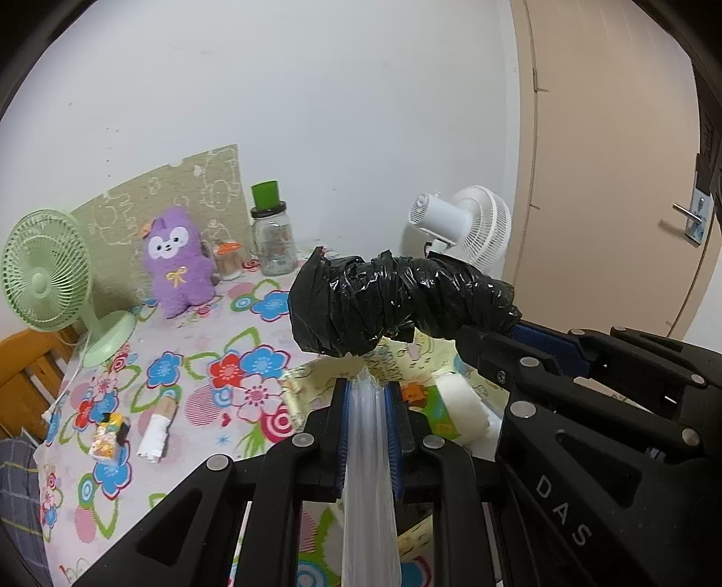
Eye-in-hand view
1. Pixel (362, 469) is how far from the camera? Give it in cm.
8.9 centimetres from the camera.
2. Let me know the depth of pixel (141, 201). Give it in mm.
The camera is 417 millimetres from pixel (141, 201).
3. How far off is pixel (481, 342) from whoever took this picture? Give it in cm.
Its depth is about 10.9 centimetres.
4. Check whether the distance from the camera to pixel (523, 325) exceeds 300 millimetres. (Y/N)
N
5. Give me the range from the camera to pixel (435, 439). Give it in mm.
Close to 79 millimetres.
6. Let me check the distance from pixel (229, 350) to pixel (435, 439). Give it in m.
They're about 0.371 metres apart.
